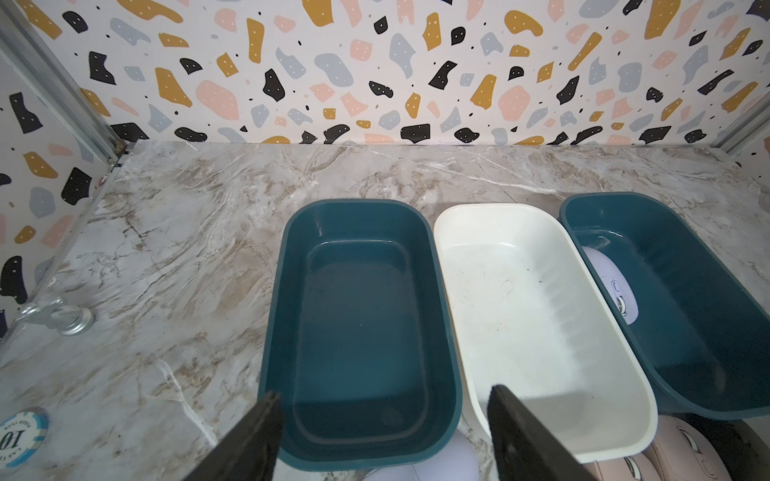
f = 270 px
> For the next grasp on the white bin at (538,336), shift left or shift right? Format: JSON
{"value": "right"}
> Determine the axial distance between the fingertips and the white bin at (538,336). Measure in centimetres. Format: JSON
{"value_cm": 17.5}
